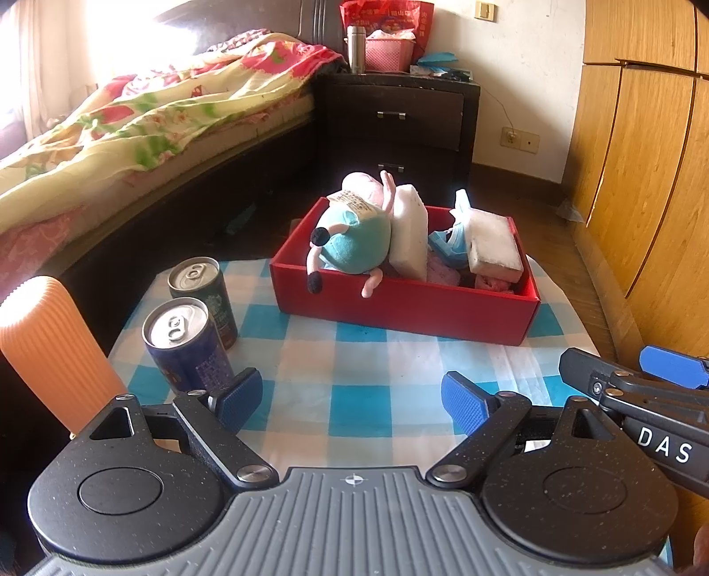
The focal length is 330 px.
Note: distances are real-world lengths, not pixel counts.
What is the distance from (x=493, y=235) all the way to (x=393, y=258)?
0.130 meters

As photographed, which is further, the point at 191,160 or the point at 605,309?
the point at 605,309

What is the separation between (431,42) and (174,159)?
115.1 cm

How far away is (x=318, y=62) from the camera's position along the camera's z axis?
2.944ft

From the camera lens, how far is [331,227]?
0.273 meters

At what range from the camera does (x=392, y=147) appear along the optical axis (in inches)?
40.59

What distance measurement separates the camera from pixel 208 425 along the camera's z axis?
7.9cm

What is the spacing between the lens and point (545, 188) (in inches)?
49.17

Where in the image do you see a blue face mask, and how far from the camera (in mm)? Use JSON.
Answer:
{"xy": [448, 246], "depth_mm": 392}

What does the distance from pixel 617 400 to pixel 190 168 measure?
737 mm

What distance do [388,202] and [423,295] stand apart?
0.100 m

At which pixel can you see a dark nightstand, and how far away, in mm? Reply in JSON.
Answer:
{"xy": [399, 120], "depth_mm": 955}

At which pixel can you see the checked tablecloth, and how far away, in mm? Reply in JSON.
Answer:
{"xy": [355, 368], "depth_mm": 329}

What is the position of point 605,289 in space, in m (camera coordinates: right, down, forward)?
(0.720, -0.029, 0.748)

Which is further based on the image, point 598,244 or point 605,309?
point 598,244

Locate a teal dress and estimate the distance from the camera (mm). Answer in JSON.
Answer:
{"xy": [355, 239], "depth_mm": 297}

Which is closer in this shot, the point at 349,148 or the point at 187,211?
the point at 187,211

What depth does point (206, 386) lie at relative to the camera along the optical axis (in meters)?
0.226

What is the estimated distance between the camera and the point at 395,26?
0.985 meters

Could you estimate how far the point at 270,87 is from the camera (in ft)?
2.585

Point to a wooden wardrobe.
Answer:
[643,177]

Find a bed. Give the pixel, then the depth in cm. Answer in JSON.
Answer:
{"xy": [133, 133], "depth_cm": 44.6}

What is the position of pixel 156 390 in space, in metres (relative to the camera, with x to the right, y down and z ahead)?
(-0.205, 0.094, 0.291)
